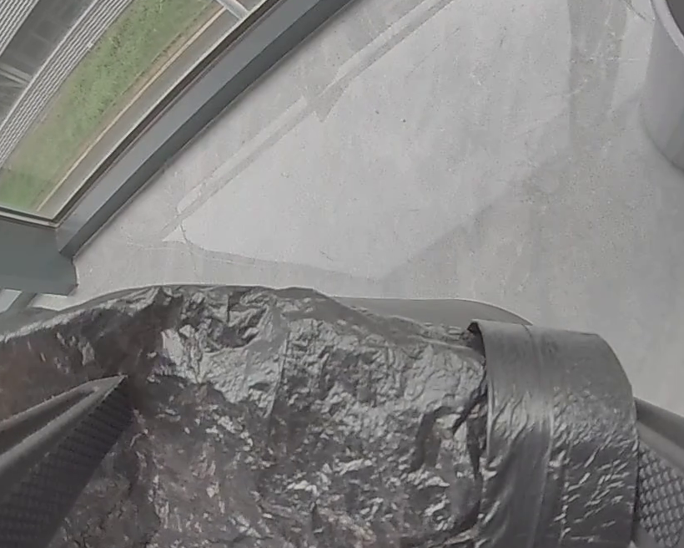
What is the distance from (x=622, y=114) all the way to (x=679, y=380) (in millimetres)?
316

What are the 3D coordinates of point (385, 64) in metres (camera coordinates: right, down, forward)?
(0.069, -0.315, 0.602)

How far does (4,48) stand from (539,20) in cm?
82.8

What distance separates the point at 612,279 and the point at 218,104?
68.2 cm

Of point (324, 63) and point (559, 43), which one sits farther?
point (324, 63)

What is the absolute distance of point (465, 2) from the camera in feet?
1.79

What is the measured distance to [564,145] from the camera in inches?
18.96

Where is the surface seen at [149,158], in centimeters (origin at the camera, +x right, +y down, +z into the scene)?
(-37.7, -21.3, 77.5)

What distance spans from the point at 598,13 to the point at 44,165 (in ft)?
3.41

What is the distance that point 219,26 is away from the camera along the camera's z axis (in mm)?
681

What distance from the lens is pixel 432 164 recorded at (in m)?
0.56

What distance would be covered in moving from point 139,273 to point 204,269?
182mm

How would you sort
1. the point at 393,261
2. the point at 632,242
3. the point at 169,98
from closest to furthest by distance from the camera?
the point at 632,242, the point at 393,261, the point at 169,98

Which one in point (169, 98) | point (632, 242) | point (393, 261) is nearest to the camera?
point (632, 242)

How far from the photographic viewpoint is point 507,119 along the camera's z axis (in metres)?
0.52

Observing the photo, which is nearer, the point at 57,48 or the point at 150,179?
the point at 57,48

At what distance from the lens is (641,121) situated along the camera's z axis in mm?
437

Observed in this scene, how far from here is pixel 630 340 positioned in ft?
1.44

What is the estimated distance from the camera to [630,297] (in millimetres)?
441

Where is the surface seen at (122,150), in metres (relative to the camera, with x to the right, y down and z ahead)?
(-0.464, -0.241, 0.814)

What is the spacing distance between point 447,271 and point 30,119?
0.78m

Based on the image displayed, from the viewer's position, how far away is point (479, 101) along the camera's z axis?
535mm
